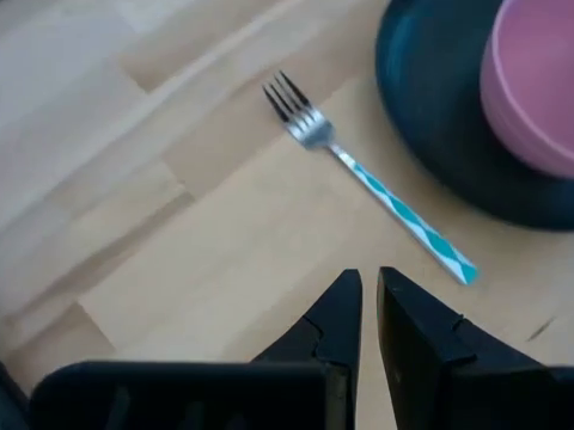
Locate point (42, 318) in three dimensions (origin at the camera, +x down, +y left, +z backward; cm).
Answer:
(7.1, 16.6, -27.8)

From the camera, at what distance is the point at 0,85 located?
320mm

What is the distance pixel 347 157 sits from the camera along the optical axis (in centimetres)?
29.4

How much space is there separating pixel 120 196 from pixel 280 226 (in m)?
0.120

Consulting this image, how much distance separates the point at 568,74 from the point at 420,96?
0.392ft

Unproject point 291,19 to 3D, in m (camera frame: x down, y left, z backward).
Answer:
(-0.165, -0.004, -0.328)

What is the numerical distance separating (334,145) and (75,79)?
0.210 metres

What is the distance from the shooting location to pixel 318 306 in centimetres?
7.9

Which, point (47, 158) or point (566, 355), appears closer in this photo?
point (566, 355)

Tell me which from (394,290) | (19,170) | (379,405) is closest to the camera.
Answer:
(394,290)

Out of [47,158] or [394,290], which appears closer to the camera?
[394,290]

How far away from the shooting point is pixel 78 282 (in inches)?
11.13

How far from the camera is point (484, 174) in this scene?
281mm

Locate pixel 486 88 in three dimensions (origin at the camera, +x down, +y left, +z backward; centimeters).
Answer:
(-8.3, -13.1, -24.3)

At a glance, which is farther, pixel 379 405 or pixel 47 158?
pixel 47 158

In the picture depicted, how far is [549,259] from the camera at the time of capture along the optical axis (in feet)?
0.902

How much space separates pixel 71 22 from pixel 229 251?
0.760 feet

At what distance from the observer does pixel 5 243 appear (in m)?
0.291

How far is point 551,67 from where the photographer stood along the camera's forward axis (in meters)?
0.288

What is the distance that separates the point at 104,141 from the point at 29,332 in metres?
0.144

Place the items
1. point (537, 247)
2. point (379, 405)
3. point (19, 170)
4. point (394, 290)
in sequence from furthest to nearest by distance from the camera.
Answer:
point (19, 170)
point (537, 247)
point (379, 405)
point (394, 290)

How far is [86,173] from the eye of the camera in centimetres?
30.1

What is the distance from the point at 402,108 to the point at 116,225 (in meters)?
0.230
